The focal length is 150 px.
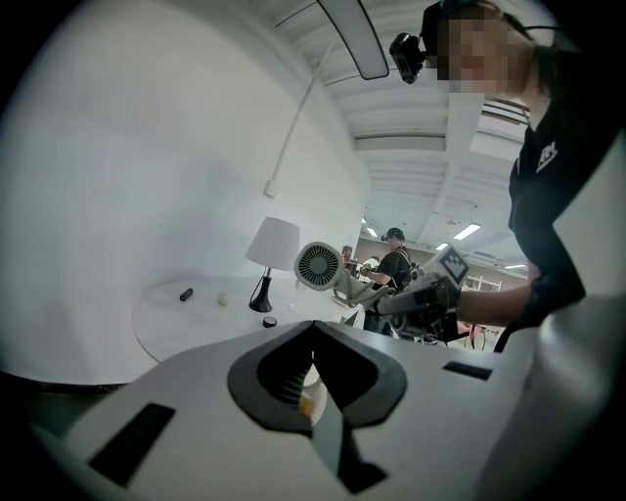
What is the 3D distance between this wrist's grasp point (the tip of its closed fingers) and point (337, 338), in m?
0.03

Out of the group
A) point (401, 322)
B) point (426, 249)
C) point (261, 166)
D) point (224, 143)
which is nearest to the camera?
point (401, 322)

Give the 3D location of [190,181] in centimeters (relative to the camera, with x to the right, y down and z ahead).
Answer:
(-57.8, -32.7, 53.0)

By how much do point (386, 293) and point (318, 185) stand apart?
1.27 metres

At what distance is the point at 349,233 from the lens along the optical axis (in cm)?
202.3

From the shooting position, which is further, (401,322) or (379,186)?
(379,186)

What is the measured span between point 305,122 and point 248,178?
73.8cm

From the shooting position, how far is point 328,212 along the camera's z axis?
150.3 cm

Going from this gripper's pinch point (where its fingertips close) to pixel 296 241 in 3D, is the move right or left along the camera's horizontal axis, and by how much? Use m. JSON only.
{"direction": "left", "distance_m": 0.073}

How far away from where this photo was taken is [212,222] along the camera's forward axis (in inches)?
26.36

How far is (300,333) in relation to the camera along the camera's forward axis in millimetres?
93

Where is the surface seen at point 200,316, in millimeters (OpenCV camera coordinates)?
(-376, 215, 391)

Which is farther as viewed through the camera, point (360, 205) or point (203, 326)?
point (360, 205)

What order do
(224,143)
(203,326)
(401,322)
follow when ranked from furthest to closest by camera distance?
(224,143), (203,326), (401,322)

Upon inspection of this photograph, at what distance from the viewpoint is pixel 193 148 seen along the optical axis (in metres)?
0.49

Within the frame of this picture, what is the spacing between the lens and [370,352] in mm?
64

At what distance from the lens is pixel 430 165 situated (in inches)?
63.56

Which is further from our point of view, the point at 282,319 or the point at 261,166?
the point at 261,166

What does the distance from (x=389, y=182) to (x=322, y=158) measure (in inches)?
69.73

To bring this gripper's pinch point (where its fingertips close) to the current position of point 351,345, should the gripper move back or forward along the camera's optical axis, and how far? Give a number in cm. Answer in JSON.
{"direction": "back", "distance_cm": 3.6}

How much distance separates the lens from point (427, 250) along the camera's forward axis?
3.78 m

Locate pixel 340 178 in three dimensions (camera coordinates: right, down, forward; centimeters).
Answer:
(30.6, -83.5, 156.7)

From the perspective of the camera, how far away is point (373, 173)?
2.31 metres

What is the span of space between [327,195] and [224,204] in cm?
100.1

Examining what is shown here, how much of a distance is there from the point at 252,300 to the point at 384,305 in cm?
54.9

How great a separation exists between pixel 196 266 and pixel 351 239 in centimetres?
189.3

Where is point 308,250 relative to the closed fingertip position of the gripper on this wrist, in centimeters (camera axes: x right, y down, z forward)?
(-1.6, -5.6, 11.4)
